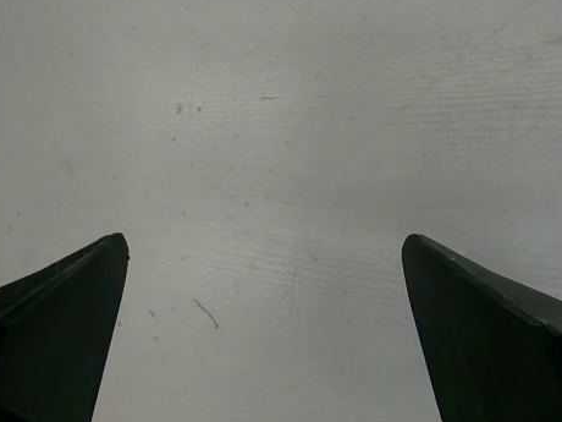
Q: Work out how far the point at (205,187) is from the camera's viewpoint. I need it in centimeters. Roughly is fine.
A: It's about 31 centimeters away.
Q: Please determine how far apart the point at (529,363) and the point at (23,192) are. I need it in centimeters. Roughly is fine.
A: roughly 38 centimeters
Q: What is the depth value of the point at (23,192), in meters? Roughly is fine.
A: I'd say 0.37 meters.
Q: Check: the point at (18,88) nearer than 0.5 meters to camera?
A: yes
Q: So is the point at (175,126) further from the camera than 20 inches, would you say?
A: no
